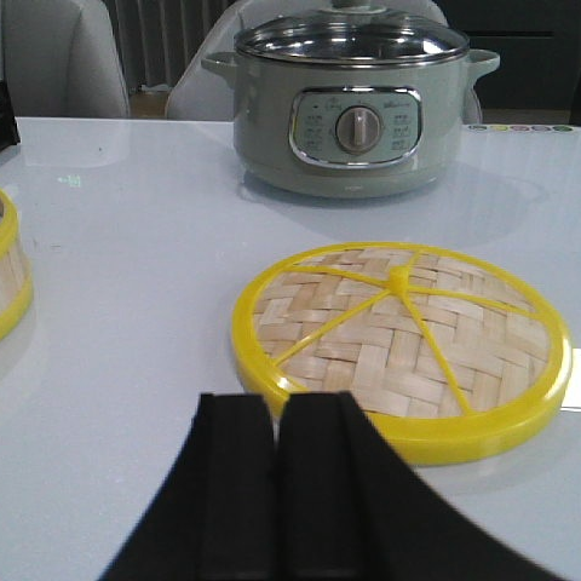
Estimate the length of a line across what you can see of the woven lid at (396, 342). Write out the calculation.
True size ≈ 21.1 cm
Endpoints: (246, 289), (559, 401)
Size in pixels = √((559 - 246)² + (401 - 289)²) = 332 px
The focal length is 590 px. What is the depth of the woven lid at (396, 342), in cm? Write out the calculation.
Depth = focal length · true size / size in pixels = 590 · 21.1 / 332 = 37.5 cm
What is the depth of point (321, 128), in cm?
54.6
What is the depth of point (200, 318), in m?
0.435
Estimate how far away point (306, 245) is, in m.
0.534
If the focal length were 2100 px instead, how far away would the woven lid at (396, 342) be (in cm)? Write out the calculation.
Depth = focal length · true size / size in pixels = 2100 · 21.1 / 332 = 133.5 cm
